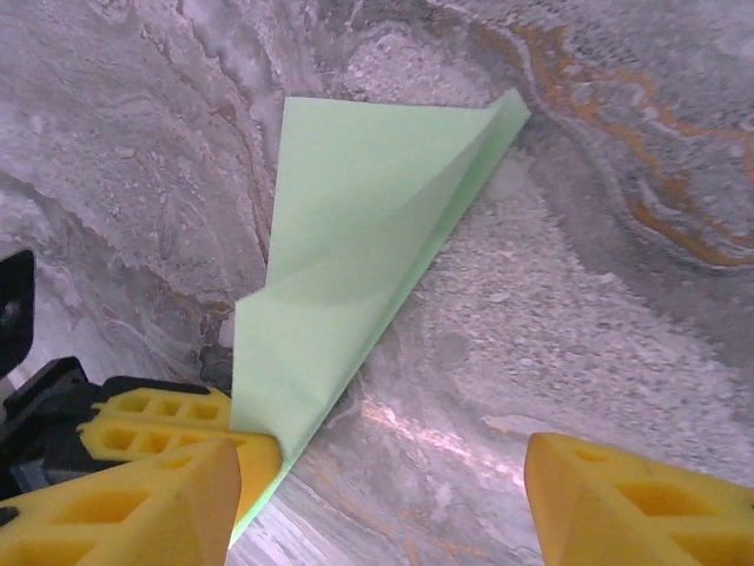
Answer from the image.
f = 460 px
[request] From the camera, how far is the paper plane near (354, 236)? Use centimeters. Format: JSON
[reply] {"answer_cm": 15.9}
[request] how far is the paper plane near (354, 236) off the gripper centerline, left or right? Use centimeters. Format: JSON Use signs: + is right.
[reply] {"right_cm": -0.9}
[request] Along the gripper frame's vertical axis, how far is the paper plane near (354, 236) from where the gripper points? Use centimeters. Format: JSON Use signs: + is up.
[reply] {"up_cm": 1.9}
